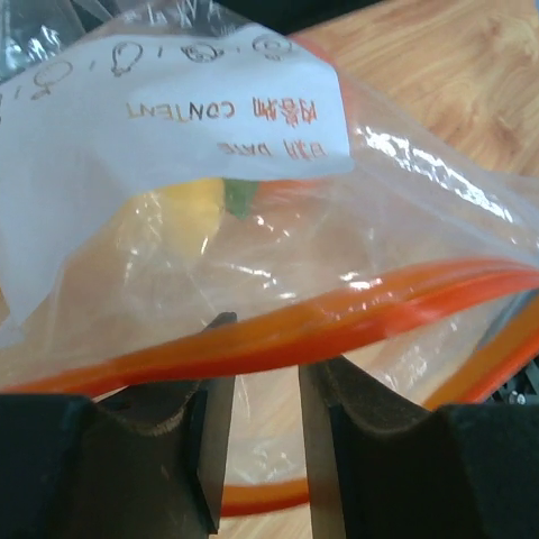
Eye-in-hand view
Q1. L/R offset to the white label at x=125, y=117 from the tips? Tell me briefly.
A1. I'd say 29 mm left.

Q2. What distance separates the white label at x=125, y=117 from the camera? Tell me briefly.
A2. Its depth is about 91 mm.

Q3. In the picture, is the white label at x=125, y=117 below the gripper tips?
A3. No.

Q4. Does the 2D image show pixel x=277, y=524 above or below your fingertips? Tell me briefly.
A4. Pixel x=277, y=524 appears below the fingertips in the 2D image.

